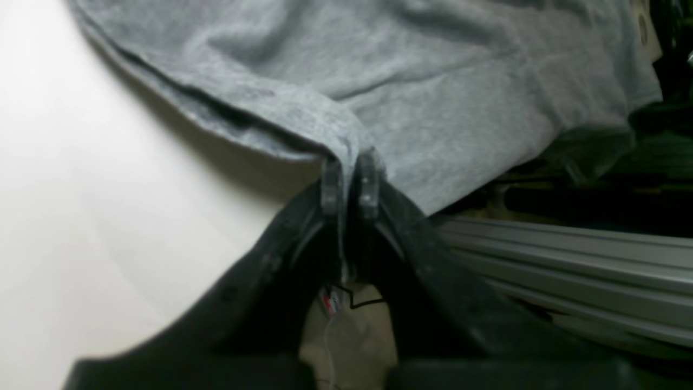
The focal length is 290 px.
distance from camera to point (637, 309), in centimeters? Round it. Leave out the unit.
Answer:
23
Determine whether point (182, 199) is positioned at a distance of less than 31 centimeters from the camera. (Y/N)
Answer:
Y
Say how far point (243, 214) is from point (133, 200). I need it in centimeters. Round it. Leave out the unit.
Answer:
5
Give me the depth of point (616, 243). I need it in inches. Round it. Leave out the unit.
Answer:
10
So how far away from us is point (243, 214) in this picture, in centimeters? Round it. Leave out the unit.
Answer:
17
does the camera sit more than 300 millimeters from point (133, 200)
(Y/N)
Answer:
N
